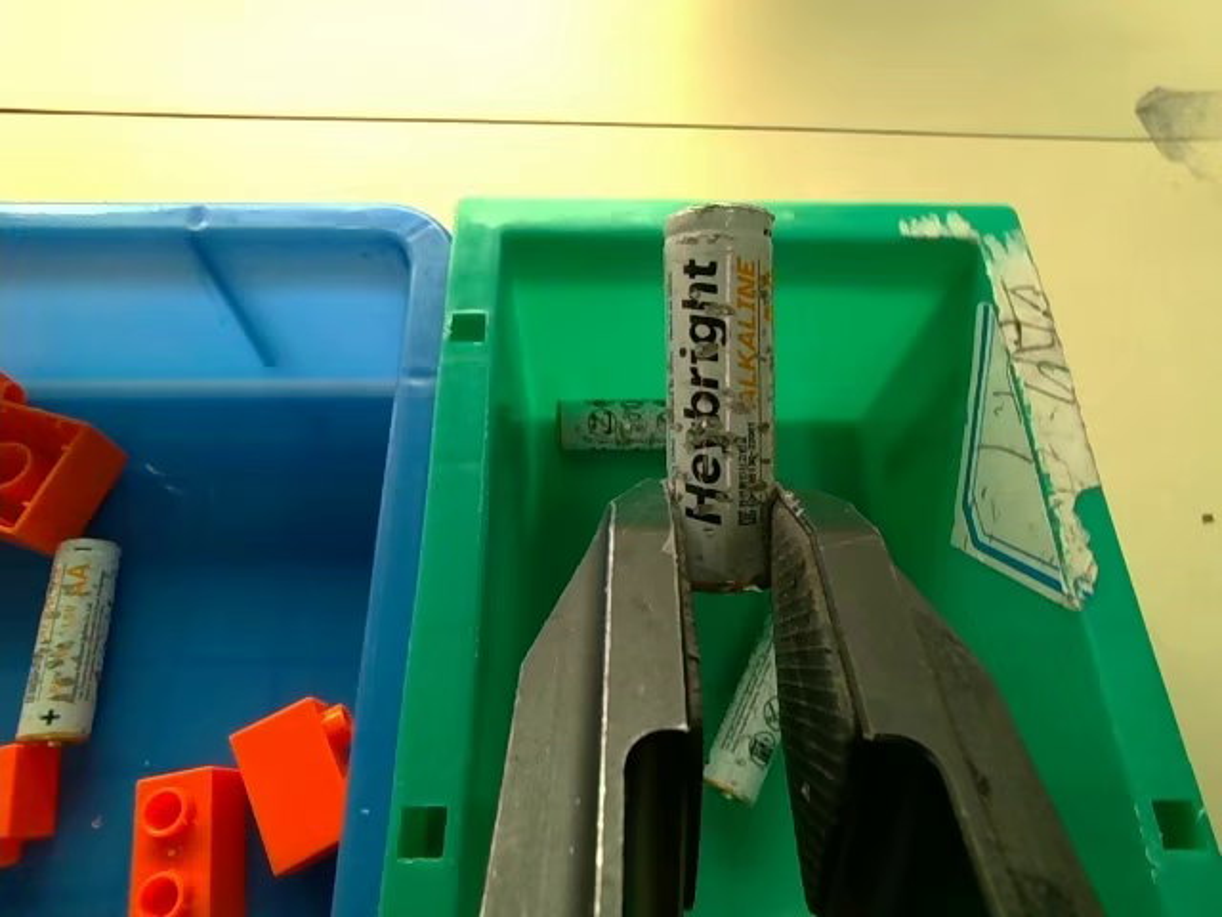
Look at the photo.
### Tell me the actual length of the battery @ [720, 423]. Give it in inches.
1.9 in

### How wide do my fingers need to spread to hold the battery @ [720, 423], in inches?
0.5 in

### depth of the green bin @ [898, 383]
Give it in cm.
19.3 cm

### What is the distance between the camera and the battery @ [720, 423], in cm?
9.4 cm

